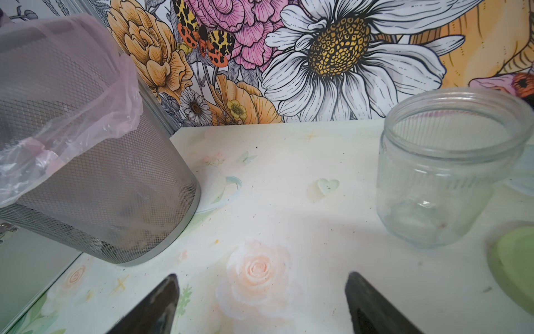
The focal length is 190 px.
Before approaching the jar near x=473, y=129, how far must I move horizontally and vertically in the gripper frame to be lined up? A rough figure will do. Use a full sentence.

Move the gripper 6 in to the right and 2 in up.

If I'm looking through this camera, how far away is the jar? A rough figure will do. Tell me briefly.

About 6 in from the camera.

